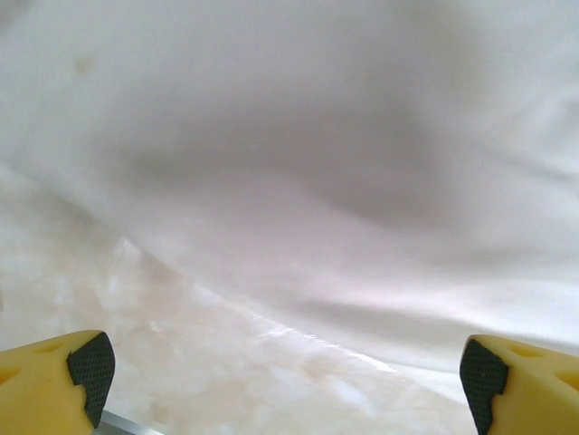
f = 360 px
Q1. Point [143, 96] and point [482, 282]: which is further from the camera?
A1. point [482, 282]

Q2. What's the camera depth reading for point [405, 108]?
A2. approx. 12.5 centimeters

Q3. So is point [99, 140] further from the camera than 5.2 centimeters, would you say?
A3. yes

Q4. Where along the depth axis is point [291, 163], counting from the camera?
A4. approx. 12.8 centimeters

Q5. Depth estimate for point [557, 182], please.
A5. approx. 13.5 centimeters

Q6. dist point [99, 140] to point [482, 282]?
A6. approx. 15.5 centimeters

